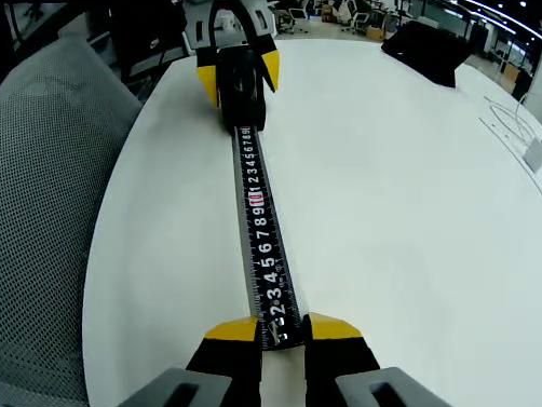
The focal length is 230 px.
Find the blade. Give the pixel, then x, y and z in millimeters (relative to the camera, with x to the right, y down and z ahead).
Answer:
(259, 238), at (-7, 22, 146)

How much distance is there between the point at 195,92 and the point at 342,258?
324 mm

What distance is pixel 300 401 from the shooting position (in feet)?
0.30

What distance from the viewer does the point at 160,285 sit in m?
0.14

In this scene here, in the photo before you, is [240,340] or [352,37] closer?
[240,340]

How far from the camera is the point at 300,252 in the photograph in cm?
14.9

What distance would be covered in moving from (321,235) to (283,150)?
95mm

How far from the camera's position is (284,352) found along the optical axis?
0.11m

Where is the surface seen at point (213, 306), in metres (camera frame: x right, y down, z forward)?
(-0.036, 0.064, 0.130)

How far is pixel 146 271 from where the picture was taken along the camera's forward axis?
0.15m

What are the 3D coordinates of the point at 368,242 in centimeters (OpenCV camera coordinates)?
(6.8, 2.7, 14.9)

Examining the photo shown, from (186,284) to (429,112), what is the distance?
364mm

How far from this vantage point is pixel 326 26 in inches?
147.54

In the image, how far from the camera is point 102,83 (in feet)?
0.79

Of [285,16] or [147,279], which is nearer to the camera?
[147,279]

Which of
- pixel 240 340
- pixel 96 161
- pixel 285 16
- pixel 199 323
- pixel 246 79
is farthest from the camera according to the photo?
pixel 285 16

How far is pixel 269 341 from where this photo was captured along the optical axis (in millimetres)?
104

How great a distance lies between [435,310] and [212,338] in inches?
5.47
